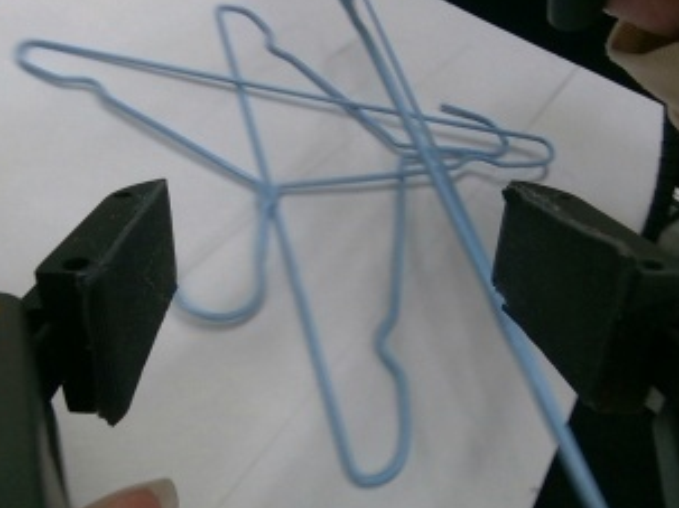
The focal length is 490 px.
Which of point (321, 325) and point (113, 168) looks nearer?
point (321, 325)

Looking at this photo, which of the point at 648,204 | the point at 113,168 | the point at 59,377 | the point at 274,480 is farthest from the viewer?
the point at 648,204

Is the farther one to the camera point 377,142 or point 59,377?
point 377,142

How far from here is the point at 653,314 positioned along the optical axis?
0.08 m

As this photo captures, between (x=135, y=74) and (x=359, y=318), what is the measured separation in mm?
243

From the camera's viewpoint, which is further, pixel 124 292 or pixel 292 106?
pixel 292 106

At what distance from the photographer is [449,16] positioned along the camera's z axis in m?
0.50

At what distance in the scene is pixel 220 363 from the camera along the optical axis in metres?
0.23

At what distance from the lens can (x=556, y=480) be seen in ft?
0.78

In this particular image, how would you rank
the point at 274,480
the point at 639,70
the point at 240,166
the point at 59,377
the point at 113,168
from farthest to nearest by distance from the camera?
the point at 240,166 → the point at 113,168 → the point at 639,70 → the point at 274,480 → the point at 59,377

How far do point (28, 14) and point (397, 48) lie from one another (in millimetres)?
305

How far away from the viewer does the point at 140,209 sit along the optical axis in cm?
9.1

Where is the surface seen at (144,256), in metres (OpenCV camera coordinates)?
(-0.037, 0.000, 0.090)

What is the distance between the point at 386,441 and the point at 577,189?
0.832ft

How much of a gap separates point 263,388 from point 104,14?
337 millimetres

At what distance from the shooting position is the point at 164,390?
217 mm

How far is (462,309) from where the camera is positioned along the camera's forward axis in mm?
283

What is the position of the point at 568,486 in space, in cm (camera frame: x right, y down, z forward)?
(10.8, 11.1, 23.8)

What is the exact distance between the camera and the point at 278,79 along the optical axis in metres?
0.38

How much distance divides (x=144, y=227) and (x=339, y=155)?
25.9cm

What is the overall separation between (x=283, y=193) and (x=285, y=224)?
2.6cm

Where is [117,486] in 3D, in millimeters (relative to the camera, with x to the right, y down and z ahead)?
(-90, 95, 190)

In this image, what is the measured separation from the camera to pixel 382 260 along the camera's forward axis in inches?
11.48
